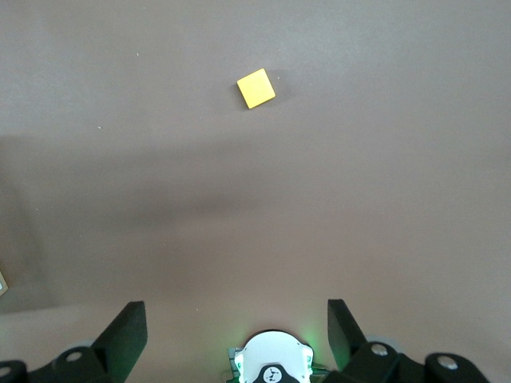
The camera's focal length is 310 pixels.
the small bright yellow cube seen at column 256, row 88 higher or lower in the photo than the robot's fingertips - higher
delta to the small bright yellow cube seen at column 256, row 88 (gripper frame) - right 0.5 inches, then up 7.6 inches, then forward 14.9 inches
